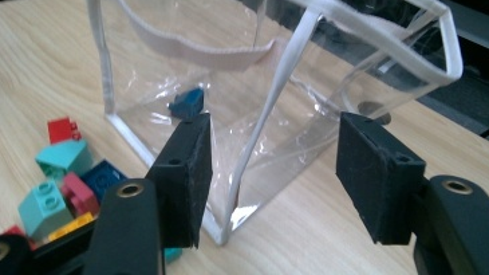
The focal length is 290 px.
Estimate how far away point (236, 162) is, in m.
0.323
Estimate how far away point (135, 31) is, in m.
0.214
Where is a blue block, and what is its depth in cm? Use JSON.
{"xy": [46, 215], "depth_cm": 22.7}
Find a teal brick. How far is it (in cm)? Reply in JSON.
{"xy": [64, 157], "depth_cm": 26.1}
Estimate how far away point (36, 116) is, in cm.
32.5
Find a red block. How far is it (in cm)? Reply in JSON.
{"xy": [79, 196], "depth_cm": 23.8}
